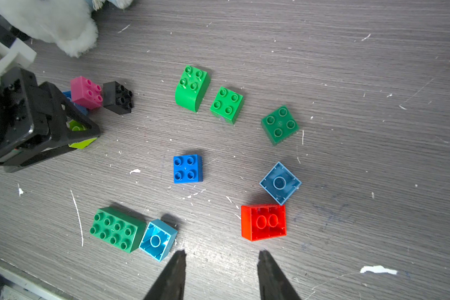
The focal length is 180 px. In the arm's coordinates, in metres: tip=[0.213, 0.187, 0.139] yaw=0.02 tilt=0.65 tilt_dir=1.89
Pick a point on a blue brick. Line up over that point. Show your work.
Blue brick: at (281, 183)
Where the gripper would land: (247, 223)
Gap right in the image ≈ 0.036 m
Gap up in the image ≈ 0.038 m
Image right, in the arm's axes = (cos(yaw), sin(yaw)) = (cos(0.02), sin(0.02)) = (1.000, 0.020)
Image up, in the arm's axes = (-sin(yaw), cos(yaw)) = (-0.020, 1.000)
Move = gap right · image right + gap up · image up = 0.036 · (1.000, 0.020) + 0.038 · (-0.020, 1.000) = (0.035, 0.039) m
Goal = tip + move = (0.213, 0.187) + (0.035, 0.039) = (0.248, 0.226) m
Length of the move = √(0.035² + 0.039²) = 0.052 m
Lined up before the move (within 0.02 m)? 0.052 ≥ 0.02, so no
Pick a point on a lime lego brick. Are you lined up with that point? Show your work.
Lime lego brick: at (226, 107)
Where the gripper would land: (247, 223)
Gap right in the image ≈ -0.024 m
Gap up in the image ≈ 0.121 m
Image right, in the arm's axes = (cos(yaw), sin(yaw)) = (cos(0.02), sin(0.02)) = (1.000, 0.020)
Image up, in the arm's axes = (-sin(yaw), cos(yaw)) = (-0.020, 1.000)
Move = gap right · image right + gap up · image up = -0.024 · (1.000, 0.020) + 0.121 · (-0.020, 1.000) = (-0.026, 0.121) m
Goal = tip + move = (0.213, 0.187) + (-0.026, 0.121) = (0.187, 0.308) m
Length of the move = √((-0.026)² + 0.121²) = 0.124 m
Lined up (within 0.02 m)? 0.124 ≥ 0.02, so no
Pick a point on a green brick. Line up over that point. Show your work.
Green brick: at (115, 227)
Where the gripper would land: (247, 223)
Gap right in the image ≈ -0.165 m
Gap up in the image ≈ -0.014 m
Image right, in the arm's axes = (cos(yaw), sin(yaw)) = (cos(0.02), sin(0.02)) = (1.000, 0.020)
Image up, in the arm's axes = (-sin(yaw), cos(yaw)) = (-0.020, 1.000)
Move = gap right · image right + gap up · image up = -0.165 · (1.000, 0.020) + (-0.014) · (-0.020, 1.000) = (-0.165, -0.017) m
Goal = tip + move = (0.213, 0.187) + (-0.165, -0.017) = (0.048, 0.170) m
Length of the move = √((-0.165)² + (-0.017)²) = 0.166 m
Lined up before the move (within 0.02 m)? 0.166 ≥ 0.02, so no
